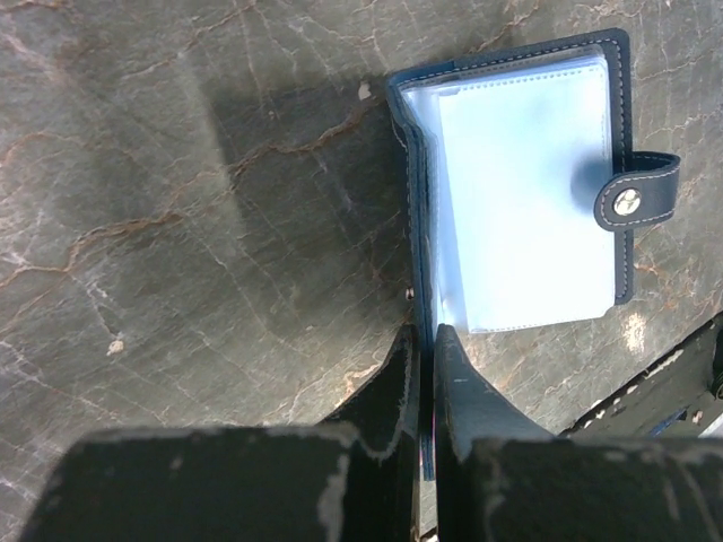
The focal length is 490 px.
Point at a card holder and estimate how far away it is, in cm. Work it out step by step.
Pixel: (534, 189)
Edges: (517, 49), (561, 321)
Size in the image = √((561 − 517)² + (321 − 49)²) = 276 px
Real size ≈ 9.3 cm
Distance = focal length × real size ÷ size in the image = 490 × 9.3 ÷ 276 = 16.5 cm
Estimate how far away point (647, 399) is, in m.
0.352
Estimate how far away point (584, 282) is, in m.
0.173
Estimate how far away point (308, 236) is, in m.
0.163
